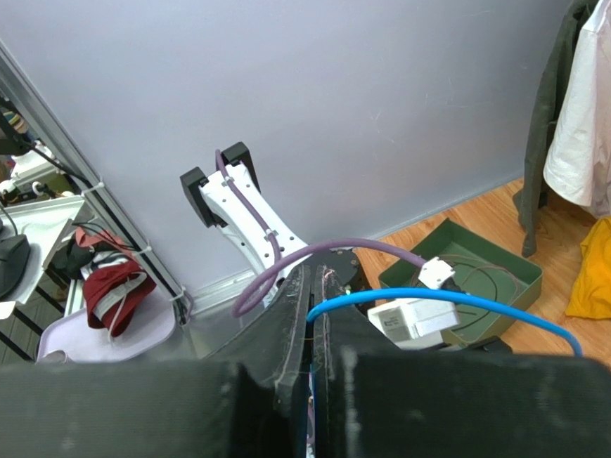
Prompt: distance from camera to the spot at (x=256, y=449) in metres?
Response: 0.047 m

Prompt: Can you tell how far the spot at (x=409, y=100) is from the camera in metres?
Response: 0.842 m

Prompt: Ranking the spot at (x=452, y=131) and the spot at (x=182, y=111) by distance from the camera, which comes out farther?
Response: The spot at (x=452, y=131)

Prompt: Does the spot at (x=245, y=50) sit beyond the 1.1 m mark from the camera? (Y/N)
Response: N

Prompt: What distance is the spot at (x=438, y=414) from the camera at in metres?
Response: 0.031 m

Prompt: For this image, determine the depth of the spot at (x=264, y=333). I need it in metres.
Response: 0.088 m

